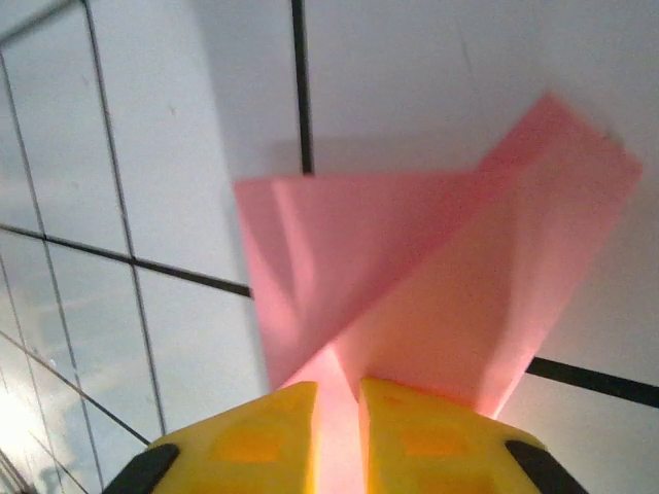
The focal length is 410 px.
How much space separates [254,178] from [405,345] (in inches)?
2.38

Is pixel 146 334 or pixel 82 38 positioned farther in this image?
pixel 146 334

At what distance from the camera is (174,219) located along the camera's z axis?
0.470 feet

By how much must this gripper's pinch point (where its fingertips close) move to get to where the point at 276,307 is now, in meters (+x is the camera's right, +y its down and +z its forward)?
(-0.017, -0.019, 0.022)

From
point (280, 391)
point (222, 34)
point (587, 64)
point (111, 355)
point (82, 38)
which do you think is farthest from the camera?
point (111, 355)

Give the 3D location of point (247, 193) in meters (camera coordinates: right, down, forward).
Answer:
(-0.023, -0.016, 0.114)

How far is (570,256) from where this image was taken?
69mm

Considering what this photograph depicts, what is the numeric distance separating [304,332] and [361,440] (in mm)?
30

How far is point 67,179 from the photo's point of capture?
0.19 metres

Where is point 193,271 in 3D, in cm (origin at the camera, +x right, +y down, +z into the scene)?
(-4.8, 0.7, 14.4)

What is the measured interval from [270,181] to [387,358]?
0.05m

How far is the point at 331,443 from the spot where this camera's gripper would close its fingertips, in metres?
0.03

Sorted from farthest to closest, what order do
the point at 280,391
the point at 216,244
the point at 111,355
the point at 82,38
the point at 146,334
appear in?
the point at 111,355
the point at 146,334
the point at 82,38
the point at 216,244
the point at 280,391

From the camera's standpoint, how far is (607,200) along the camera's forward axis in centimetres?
6.5

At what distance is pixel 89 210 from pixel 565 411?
0.20 meters

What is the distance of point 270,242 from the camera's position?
0.361 feet

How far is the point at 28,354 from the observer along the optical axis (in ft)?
1.03

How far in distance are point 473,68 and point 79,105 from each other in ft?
0.53

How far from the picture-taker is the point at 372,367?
0.321ft

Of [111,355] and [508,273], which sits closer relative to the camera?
[508,273]

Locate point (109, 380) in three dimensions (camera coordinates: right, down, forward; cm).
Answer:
(-12.0, 7.0, 22.0)

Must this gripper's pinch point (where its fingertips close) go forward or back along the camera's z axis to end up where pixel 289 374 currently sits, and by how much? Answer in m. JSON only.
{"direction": "forward", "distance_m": 0.026}

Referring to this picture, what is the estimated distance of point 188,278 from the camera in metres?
0.15

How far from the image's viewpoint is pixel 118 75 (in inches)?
5.64

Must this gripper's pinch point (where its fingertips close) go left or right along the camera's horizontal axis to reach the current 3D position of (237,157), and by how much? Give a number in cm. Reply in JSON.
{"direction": "left", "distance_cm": 2.8}

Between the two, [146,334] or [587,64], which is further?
[146,334]

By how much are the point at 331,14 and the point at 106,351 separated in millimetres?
200
